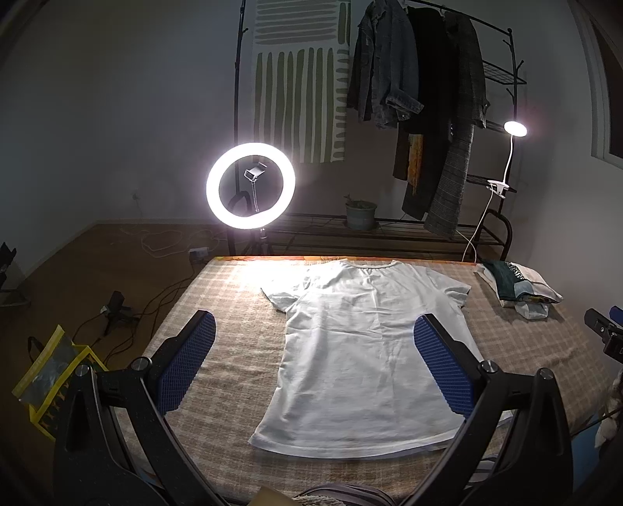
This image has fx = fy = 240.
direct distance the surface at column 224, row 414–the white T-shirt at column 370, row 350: 27.7 cm
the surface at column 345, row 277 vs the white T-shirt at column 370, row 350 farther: the surface at column 345, row 277
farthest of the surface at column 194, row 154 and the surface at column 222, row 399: the surface at column 194, row 154
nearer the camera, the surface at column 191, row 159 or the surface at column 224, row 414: the surface at column 224, row 414
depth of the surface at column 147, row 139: 134.9 cm
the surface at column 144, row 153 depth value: 140.2 cm
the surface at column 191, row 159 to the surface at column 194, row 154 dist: 4.5 cm
